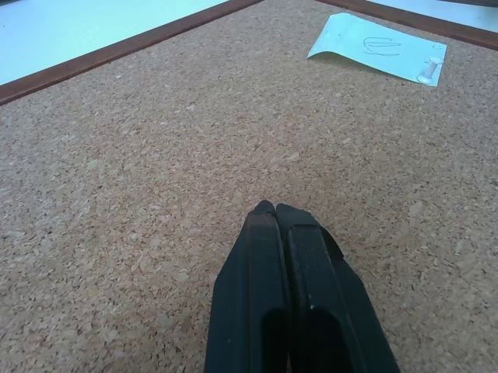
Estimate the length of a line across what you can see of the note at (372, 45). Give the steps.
Physical size ≈ 7.4 cm
Edge pixels: (321, 33), (443, 62)
Size in the image = √((443 - 321)² + (62 - 33)²) = 125 px
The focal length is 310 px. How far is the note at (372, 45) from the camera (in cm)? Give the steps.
Depth = focal length · physical size / size in the image = 310 · 7.4 / 125 = 18.4 cm
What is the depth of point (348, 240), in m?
0.100
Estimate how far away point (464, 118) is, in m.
0.138
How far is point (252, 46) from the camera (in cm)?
19.2
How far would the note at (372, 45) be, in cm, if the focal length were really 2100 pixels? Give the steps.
Depth = focal length · physical size / size in the image = 2100 · 7.4 / 125 = 124.3 cm
